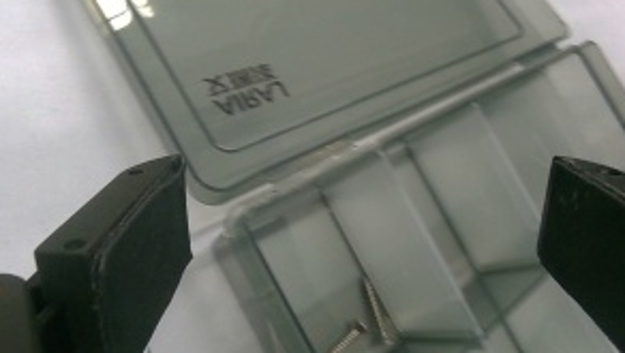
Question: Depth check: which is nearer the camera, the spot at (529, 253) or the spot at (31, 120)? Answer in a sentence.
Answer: Of the spot at (529, 253) and the spot at (31, 120), the shallower in depth is the spot at (31, 120).

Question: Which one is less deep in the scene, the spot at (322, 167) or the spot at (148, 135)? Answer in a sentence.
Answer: In the comparison between the spot at (322, 167) and the spot at (148, 135), the closer to the camera is the spot at (322, 167).

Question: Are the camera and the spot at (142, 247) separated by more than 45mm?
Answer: yes

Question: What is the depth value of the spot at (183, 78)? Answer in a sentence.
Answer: From the viewpoint of this photo, the spot at (183, 78) is 166mm away.

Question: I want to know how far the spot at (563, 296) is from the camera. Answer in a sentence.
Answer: From the look of it, the spot at (563, 296) is 166mm from the camera.

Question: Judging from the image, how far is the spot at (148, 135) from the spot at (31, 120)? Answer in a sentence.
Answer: Measured point to point, the spot at (148, 135) and the spot at (31, 120) are 34mm apart.

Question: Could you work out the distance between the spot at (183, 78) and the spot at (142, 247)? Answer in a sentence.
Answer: The vector from the spot at (183, 78) to the spot at (142, 247) has a length of 105mm.

